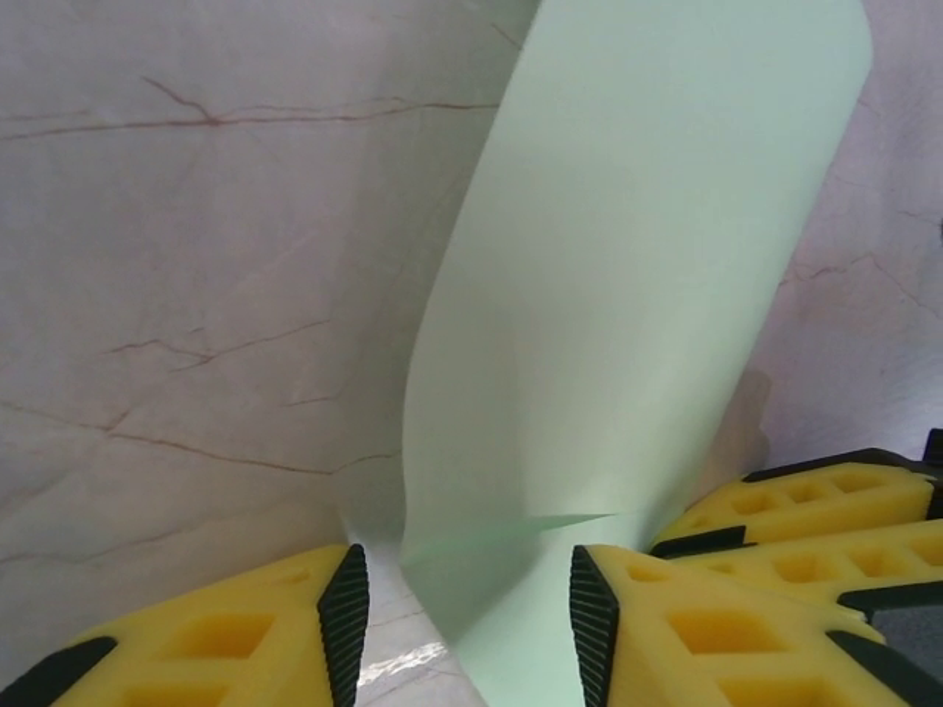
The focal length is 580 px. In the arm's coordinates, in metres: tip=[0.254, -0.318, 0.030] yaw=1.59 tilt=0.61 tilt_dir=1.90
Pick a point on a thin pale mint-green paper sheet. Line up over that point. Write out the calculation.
Thin pale mint-green paper sheet: at (666, 133)
Going straight down, the gripper lands at: (430, 539)
Gap right in the picture ≈ 0.049 m
Gap up in the picture ≈ 0.070 m
Picture right, in the arm's axes = (cos(yaw), sin(yaw)) = (cos(1.59), sin(1.59)) = (-0.019, 1.000)
Picture up, in the arm's axes = (-sin(yaw), cos(yaw)) = (-1.000, -0.019)
Move = gap right * picture right + gap up * picture up = 0.049 * (-0.019, 1.000) + 0.070 * (-1.000, -0.019) = (-0.071, 0.048) m
New position = tip + move = (0.254, -0.318) + (-0.071, 0.048) = (0.183, -0.270) m
Distance to move = sqrt((-0.071)^2 + 0.048^2) = 0.086 m
Lined up before the move (within 0.02 m)? 0.086 >= 0.02, so no
